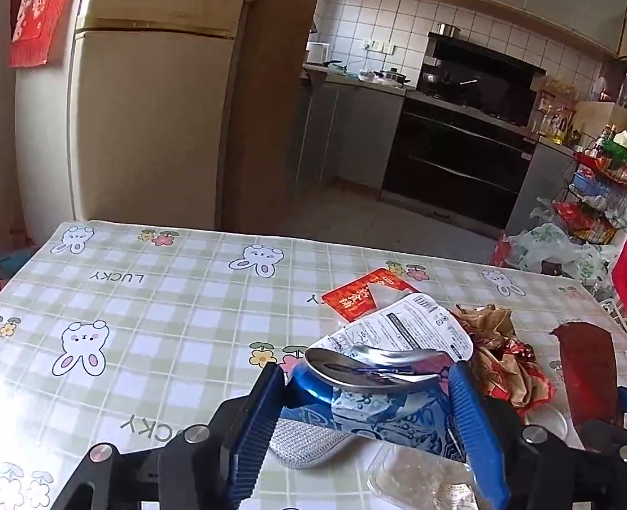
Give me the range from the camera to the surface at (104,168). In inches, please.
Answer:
23.8 in.
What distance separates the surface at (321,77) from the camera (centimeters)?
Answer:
144.9 cm.
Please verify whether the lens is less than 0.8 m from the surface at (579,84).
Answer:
Nope.
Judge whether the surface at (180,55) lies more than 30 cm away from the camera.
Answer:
Yep.
